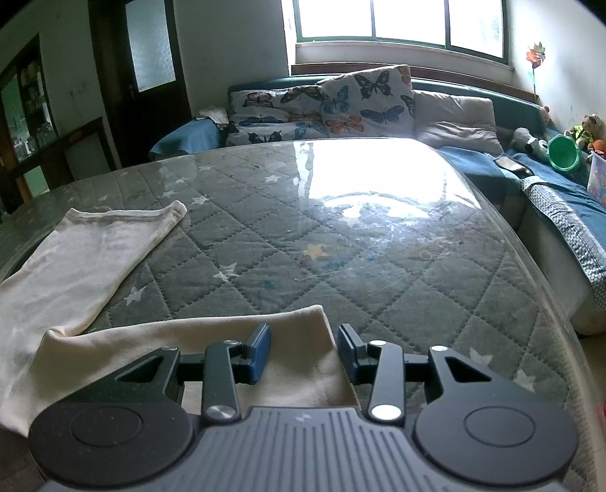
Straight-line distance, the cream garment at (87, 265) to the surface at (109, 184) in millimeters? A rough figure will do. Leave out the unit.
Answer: 317
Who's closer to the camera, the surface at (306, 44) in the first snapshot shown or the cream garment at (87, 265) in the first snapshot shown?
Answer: cream garment at (87, 265) in the first snapshot shown
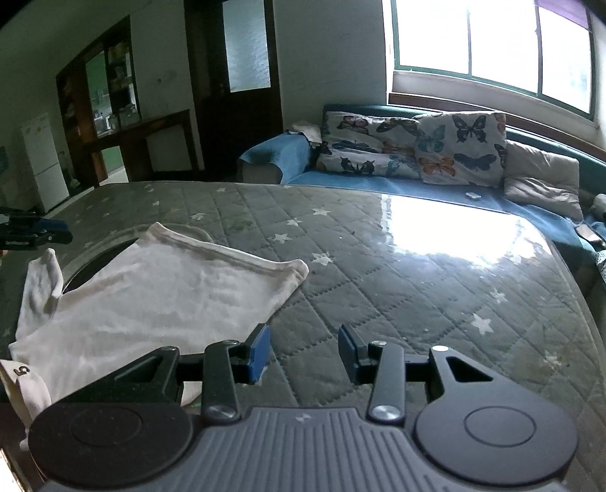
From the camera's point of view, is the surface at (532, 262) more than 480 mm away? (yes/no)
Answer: No
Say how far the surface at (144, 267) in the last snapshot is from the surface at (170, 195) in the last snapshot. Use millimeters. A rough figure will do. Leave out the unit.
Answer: 287
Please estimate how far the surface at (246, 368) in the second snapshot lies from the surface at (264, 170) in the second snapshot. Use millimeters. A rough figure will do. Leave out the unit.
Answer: 1314
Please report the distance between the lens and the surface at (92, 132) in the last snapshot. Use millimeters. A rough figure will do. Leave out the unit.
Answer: 3144
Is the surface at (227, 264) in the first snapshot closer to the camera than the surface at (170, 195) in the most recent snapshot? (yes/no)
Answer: Yes
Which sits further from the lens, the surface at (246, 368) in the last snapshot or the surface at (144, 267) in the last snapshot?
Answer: surface at (144, 267) in the last snapshot
